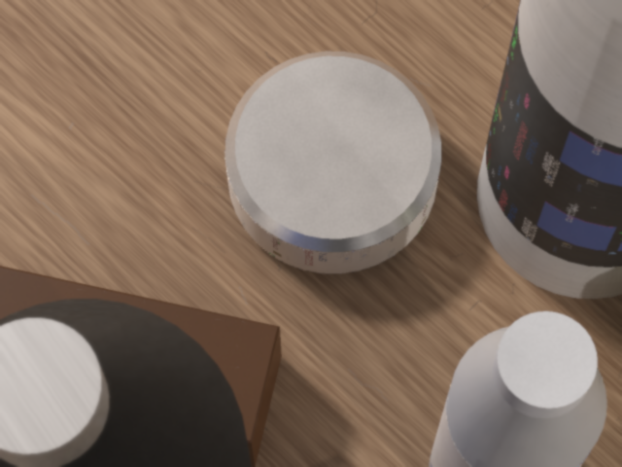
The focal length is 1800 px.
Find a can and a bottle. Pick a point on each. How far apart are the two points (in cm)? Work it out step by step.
Can: pixel (332, 161), depth ≈ 69.9 cm
Bottle: pixel (524, 398), depth ≈ 53.5 cm
Offset across the image ≈ 9.4 cm
Depth offset = 69.9 - 53.5 = 16.4 cm
Total distance = √(offset across the image² + depth offset²) = √(9.4² + 16.4²) = 18.9 cm
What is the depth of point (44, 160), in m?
0.737
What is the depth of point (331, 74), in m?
0.712
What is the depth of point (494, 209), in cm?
69.8
